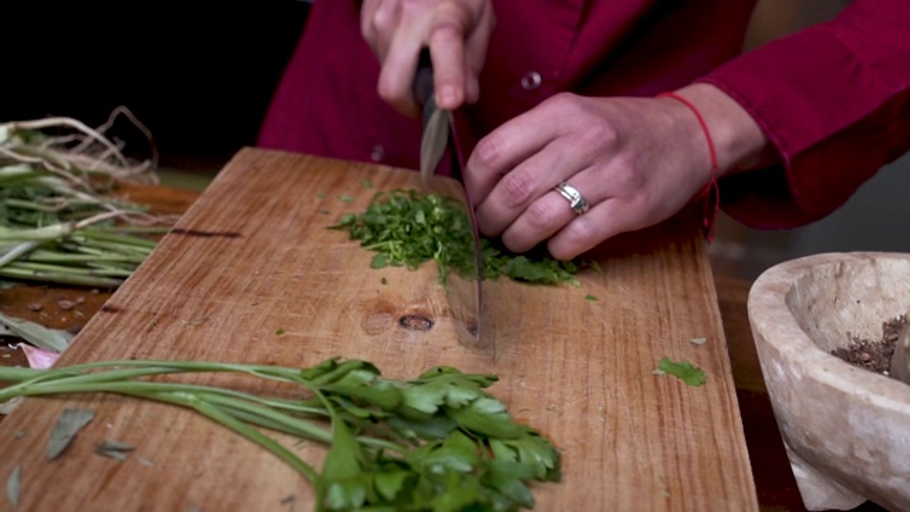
(1) Camera-to-spot at pixel [151, 297] range? Reply in plain English.
Solution: The image puts the spot at pixel [151, 297] at a depth of 41.8 inches.
(2) Find the distance between the knife handle and the camera. Reply in plain English.
Solution: The z-distance from the camera to the knife handle is 43.8 inches.
(3) How much distance separates the camera from the spot at pixel [232, 282]? Reply in plain English.
Solution: The spot at pixel [232, 282] lies at roughly 43.1 inches from the camera.
(4) i need the depth for the spot at pixel [718, 397]
Reply in plain English.
Solution: The camera sees the spot at pixel [718, 397] at a depth of 40.2 inches.
